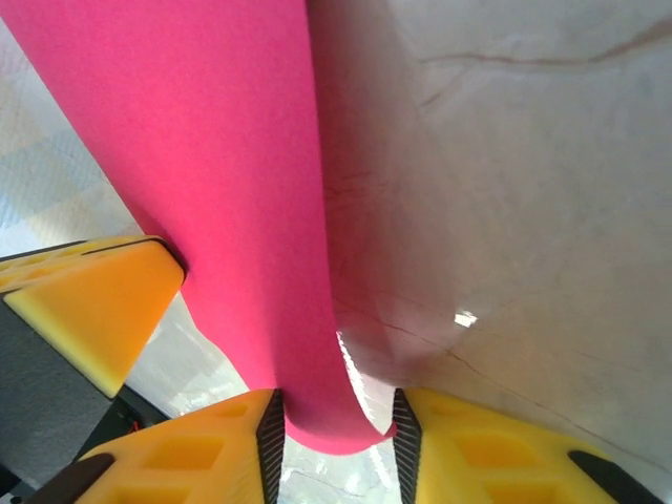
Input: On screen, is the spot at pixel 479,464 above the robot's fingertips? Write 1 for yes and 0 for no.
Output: 0
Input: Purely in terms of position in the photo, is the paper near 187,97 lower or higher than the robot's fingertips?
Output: Higher
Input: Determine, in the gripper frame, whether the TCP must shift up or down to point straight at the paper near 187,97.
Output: Up
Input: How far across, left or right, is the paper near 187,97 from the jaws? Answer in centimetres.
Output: Left 3 centimetres
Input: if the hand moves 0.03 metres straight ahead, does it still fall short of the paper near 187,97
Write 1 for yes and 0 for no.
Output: 0
